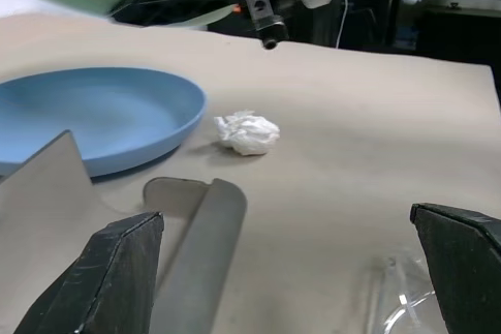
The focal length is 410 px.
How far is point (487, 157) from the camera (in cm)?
31.3
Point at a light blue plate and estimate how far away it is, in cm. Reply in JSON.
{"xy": [126, 115], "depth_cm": 34.7}
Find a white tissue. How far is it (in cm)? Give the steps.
Location: (245, 132)
Endpoints: (220, 140), (277, 126)
Size in pixels = √((277 − 220)² + (140 − 126)²) = 59 px
Actual size ≈ 4.4 cm
Depth = focal length × actual size ÷ size in pixels = 410 × 4.4 ÷ 59 = 30.6 cm
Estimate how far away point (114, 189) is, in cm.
25.2
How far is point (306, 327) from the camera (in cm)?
17.3
